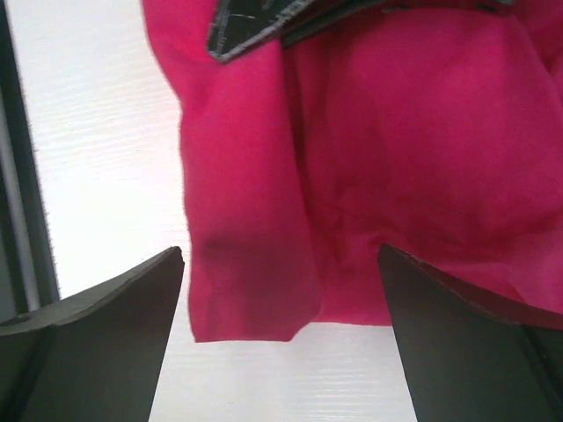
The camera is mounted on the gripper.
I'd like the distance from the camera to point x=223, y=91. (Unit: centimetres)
Estimated at 15.8 centimetres.

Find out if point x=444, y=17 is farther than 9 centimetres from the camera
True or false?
true

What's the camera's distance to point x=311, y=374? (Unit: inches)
Around 8.7 inches.

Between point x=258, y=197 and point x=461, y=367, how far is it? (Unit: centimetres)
It comes to 10.5 centimetres.

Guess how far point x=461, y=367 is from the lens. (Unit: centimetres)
Looks like 8.0 centimetres.

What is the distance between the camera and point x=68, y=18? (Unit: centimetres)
Close to 21.5 centimetres.

